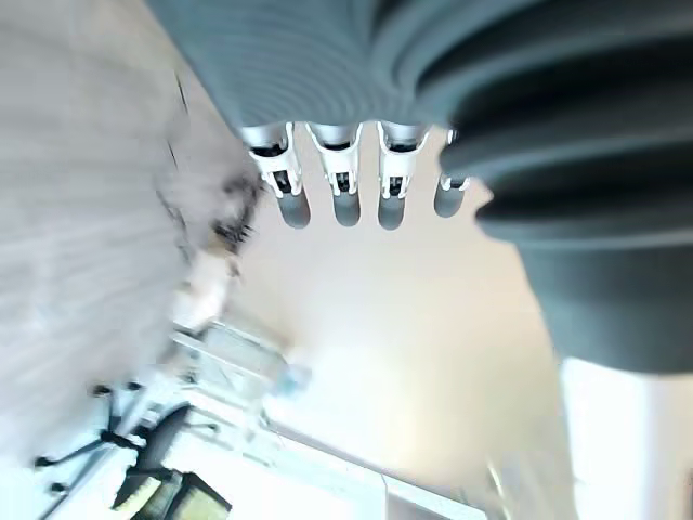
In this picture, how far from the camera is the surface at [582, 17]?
4.4 cm
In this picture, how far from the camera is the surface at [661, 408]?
6.3 cm
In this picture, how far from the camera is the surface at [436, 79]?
6.1 cm
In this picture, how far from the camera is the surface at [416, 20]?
5.3 cm
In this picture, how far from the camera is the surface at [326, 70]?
6.8 cm
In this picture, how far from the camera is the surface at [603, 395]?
7.0 cm
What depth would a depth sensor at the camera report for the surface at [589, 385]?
7.2 cm
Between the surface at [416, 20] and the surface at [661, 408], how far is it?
8.4 cm
